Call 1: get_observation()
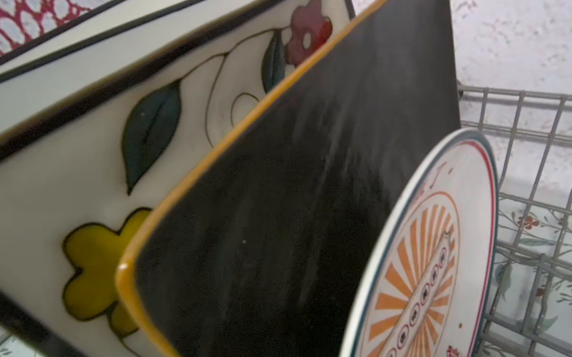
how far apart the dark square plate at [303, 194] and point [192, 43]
Measured point to point, the dark square plate at [303, 194] and point [192, 43] are 0.072 metres apart.
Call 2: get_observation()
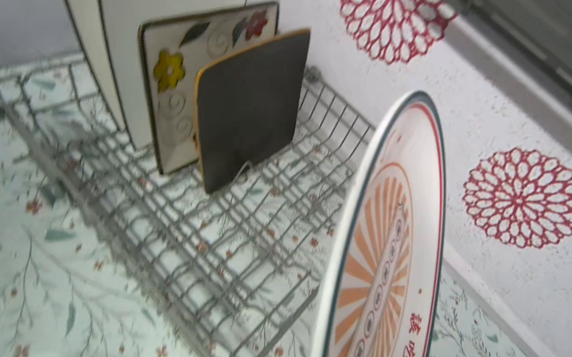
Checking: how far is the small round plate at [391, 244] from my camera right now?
The small round plate at [391, 244] has a depth from the camera of 0.156 metres.
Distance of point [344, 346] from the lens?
The scene depth at point [344, 346] is 0.122 metres.
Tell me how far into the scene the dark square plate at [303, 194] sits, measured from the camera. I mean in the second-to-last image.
The camera sees the dark square plate at [303, 194] at a depth of 0.112 metres.
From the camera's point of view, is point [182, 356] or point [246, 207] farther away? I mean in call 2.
For point [246, 207] versus point [182, 356], the deeper object is point [246, 207].
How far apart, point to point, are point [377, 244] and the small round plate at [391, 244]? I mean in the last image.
distance from point [377, 244] to the small round plate at [391, 244] is roughly 0.019 metres
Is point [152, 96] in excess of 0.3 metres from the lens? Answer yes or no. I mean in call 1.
No.
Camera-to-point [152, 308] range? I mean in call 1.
The estimated depth of point [152, 308] from the camera is 0.075 metres.
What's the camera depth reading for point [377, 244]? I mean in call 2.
As far as I can tell, point [377, 244] is 0.141 metres from the camera.
